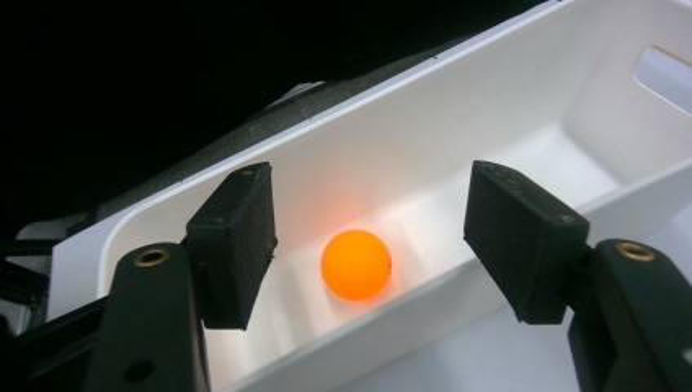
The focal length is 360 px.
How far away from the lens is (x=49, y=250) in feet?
3.629

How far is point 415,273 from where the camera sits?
222 millimetres

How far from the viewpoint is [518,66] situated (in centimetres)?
19.0

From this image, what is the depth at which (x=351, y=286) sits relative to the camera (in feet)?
0.673

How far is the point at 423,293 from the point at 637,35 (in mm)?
176

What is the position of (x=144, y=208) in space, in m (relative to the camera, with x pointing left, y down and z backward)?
(0.097, 0.006, -0.170)

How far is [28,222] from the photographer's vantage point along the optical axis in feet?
3.798

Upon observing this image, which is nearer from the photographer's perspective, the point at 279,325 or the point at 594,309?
the point at 594,309

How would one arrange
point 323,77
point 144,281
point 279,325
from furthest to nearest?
point 323,77, point 279,325, point 144,281

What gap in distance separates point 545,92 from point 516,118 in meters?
0.022

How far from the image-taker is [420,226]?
0.772 feet

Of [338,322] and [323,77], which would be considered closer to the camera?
[338,322]

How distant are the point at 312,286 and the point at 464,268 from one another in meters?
0.141

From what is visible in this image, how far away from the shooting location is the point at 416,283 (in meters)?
0.219

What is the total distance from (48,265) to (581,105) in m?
1.502

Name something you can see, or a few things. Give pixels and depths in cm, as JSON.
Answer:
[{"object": "tray", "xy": [457, 123], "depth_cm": 20.5}, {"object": "ball", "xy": [354, 263], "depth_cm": 20.4}]

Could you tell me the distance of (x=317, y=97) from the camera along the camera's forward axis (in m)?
1.221

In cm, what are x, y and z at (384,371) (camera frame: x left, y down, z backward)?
(-2.1, 9.6, -19.4)
